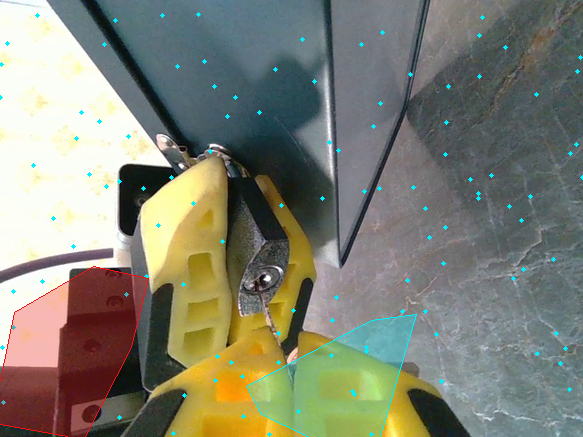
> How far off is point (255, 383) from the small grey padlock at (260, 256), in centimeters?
About 3.1 cm apart.
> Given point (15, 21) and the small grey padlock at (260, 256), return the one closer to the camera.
The closer one is the small grey padlock at (260, 256).
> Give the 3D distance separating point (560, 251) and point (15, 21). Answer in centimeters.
It comes to 88.5 cm.
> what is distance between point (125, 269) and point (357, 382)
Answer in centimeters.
Looks like 12.5 cm.
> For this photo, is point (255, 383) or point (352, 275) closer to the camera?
Point (255, 383) sits closer.
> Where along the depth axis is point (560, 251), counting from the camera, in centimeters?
Point (560, 251) sits about 12.7 cm away.
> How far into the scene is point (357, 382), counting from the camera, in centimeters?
Maybe 7.2 cm.
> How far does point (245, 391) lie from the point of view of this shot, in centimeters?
Its depth is about 7.3 cm.
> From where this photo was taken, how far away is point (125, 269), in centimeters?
Point (125, 269) sits about 15.9 cm away.
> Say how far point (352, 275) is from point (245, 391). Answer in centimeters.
roughly 25.2 cm
